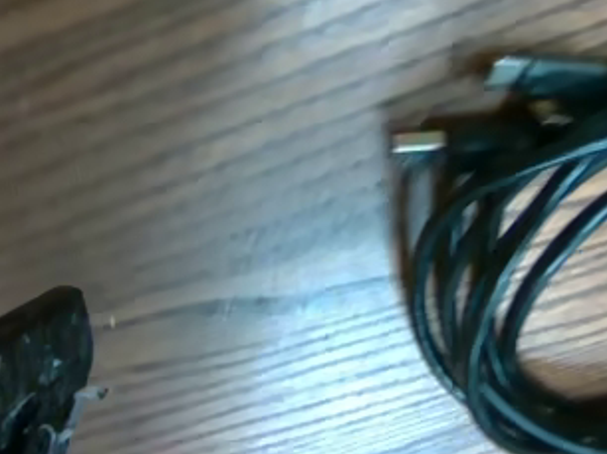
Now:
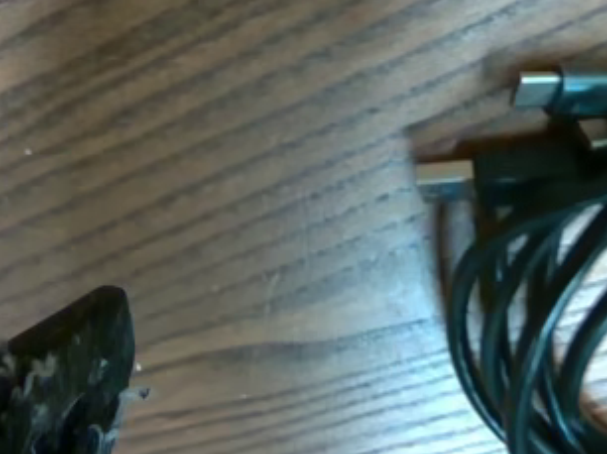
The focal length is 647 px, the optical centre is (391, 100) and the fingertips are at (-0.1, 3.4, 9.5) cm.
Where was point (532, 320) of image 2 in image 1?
[483, 278]
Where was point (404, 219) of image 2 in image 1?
[374, 185]
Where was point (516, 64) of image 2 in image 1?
[483, 52]
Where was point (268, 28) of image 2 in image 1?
[270, 4]
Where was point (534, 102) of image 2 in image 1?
[503, 82]
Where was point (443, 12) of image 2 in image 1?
[425, 2]
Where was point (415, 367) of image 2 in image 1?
[371, 321]
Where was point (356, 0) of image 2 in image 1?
out of view
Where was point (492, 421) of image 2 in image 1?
[439, 367]
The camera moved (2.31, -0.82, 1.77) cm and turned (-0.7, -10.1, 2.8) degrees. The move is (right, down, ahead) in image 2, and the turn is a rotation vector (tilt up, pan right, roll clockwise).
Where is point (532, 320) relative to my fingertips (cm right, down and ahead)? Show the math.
In image 1: (483, 278)
Lens distortion: small
Corrected for the turn = (483, 278) rotated by (0.7, 10.1, -2.8) degrees = (612, 269)
Disparity in x = 612 - 532 = 80 px
Pixels from centre = 612 - 391 = 221 px
Depth = (focal length * move right - pixels from centre * move ahead) / disparity = (647 * 2.31 - 221 * 1.77) / 80 = (1494.57 - 391.17) / 80 = 1103.4 / 80 = 13.8 cm
Right of the camera = (x - centre x) * depth / focal length = (532 - 391) * 13.8 / 647 = 3.0 cm
Down from the camera = (y - centre y) * depth / focal length = (320 - 100) * 13.8 / 647 = 4.7 cm
Offset = (right, down, depth) - fingertips = (3.0, 4.7, 13.8) - (-0.1, 3.4, 9.5) = (3.1, 1.3, 4.3) cm
Between the fingers? no
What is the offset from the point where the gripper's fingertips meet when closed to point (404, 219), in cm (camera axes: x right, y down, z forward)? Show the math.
In image 1: (374, 185)
Lens distortion: small
Corrected for the turn = (374, 185) rotated by (0.7, 10.1, -2.8) degrees = (493, 176)
Disparity in x = 493 - 404 = 89 px
Pixels from centre = 493 - 391 = 102 px
Depth = (focal length * move right - pixels from centre * move ahead) / disparity = (647 * 2.31 - 102 * 1.77) / 89 = (1494.57 - 180.54) / 89 = 1314.03 / 89 = 14.8 cm
Right of the camera = (x - centre x) * depth / focal length = (404 - 391) * 14.8 / 647 = 0.3 cm
Down from the camera = (y - centre y) * depth / focal length = (219 - 100) * 14.8 / 647 = 2.7 cm
Offset = (right, down, depth) - fingertips = (0.3, 2.7, 14.8) - (-0.1, 3.4, 9.5) = (0.4, -0.7, 5.3) cm
Between the fingers? no
